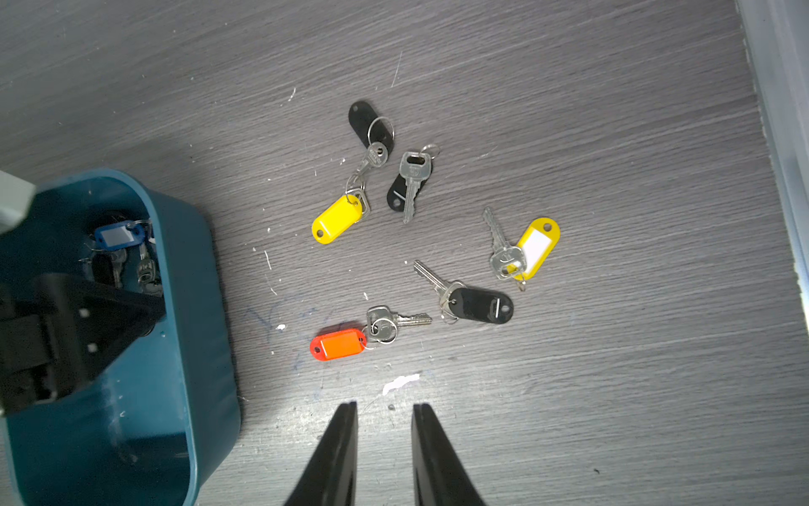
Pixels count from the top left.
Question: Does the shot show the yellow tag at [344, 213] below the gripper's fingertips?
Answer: no

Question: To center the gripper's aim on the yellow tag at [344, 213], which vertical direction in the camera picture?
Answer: up

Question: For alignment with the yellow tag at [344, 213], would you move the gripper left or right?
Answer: left

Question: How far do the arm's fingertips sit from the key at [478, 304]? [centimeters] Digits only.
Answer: 14.4

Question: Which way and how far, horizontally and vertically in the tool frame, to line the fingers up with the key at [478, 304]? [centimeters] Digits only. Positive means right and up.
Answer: [6.5, -4.4]

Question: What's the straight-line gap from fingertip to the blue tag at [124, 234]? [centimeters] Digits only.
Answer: 28.9

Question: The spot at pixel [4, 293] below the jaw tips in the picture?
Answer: no

